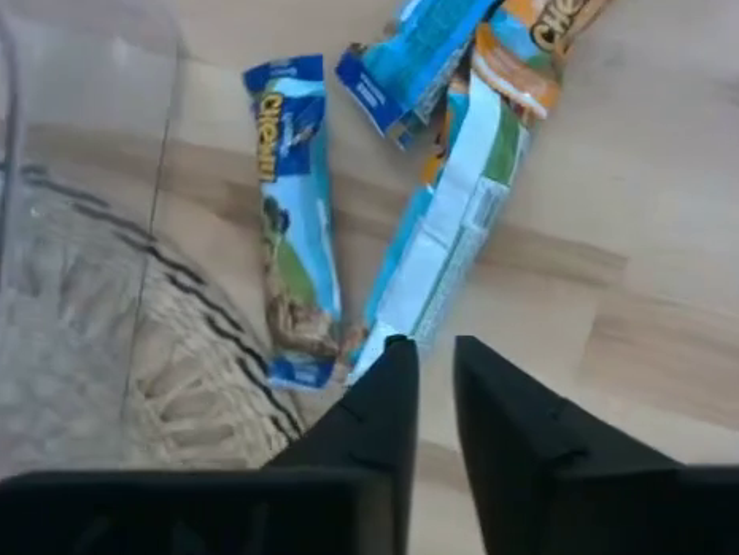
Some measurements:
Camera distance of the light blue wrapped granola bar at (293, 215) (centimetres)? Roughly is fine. 20
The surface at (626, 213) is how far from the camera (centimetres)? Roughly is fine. 19
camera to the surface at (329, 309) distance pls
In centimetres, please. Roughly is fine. 21
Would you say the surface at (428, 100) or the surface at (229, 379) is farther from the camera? surface at (229, 379)
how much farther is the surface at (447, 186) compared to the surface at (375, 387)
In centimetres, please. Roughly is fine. 10
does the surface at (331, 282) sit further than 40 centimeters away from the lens Nope
